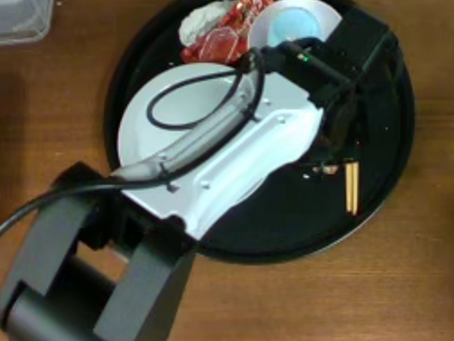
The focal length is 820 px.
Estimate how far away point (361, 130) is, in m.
0.81
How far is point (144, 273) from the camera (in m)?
0.46
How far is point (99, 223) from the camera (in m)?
0.51
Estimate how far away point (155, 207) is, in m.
0.48
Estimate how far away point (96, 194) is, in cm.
46.9
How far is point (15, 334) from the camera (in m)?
0.49
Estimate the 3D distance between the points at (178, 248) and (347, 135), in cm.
36.9
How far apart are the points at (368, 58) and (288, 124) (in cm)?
16.2
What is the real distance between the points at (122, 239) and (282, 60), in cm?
19.5
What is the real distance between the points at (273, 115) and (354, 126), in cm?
24.1
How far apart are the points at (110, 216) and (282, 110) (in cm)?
14.8
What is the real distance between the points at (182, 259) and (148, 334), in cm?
5.4
